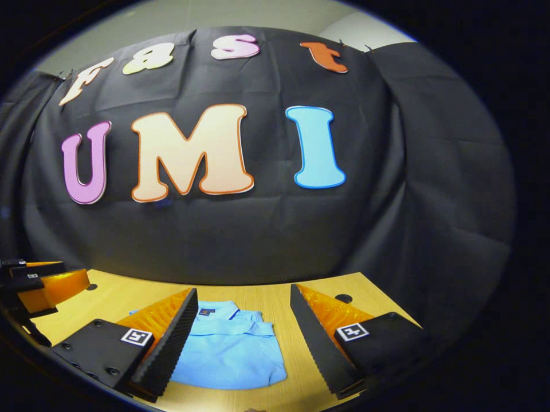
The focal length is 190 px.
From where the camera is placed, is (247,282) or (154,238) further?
(247,282)

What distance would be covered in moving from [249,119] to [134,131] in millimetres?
349

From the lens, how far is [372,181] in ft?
1.975

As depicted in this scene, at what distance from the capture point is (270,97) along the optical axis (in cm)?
50.1

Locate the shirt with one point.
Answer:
(226, 355)

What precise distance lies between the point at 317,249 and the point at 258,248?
0.192 metres

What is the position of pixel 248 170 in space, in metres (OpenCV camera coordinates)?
(-0.071, -0.111, 0.487)

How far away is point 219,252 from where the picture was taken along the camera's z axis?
49.4cm

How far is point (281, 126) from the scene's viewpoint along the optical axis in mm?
510

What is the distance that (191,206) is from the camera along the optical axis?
45.6 centimetres

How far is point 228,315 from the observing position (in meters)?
0.363

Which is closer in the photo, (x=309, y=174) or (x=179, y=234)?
(x=179, y=234)

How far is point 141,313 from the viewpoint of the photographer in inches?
2.67

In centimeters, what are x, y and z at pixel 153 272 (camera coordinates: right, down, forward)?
(-38.6, 25.0, 46.2)

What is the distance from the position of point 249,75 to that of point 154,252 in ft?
2.447

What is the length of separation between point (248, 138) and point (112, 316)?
2.275 feet

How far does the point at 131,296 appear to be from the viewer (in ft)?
1.158
